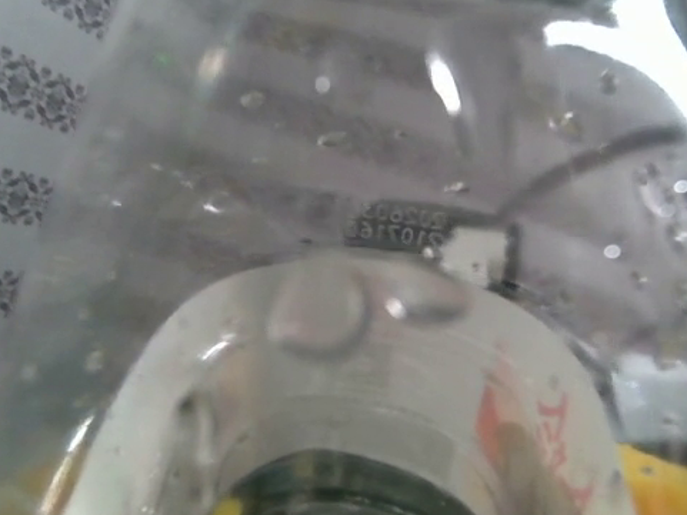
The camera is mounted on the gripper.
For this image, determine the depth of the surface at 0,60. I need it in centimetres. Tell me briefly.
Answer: Somewhere near 63.4 centimetres.
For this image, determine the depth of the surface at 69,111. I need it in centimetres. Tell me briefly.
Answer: Somewhere near 74.7 centimetres.
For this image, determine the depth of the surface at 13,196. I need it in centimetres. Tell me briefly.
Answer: Somewhere near 72.0 centimetres.
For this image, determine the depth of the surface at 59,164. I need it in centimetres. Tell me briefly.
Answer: Somewhere near 76.7 centimetres.
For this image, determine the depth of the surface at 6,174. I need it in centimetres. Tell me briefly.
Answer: Somewhere near 69.7 centimetres.
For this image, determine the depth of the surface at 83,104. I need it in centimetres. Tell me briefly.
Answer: Somewhere near 76.6 centimetres.
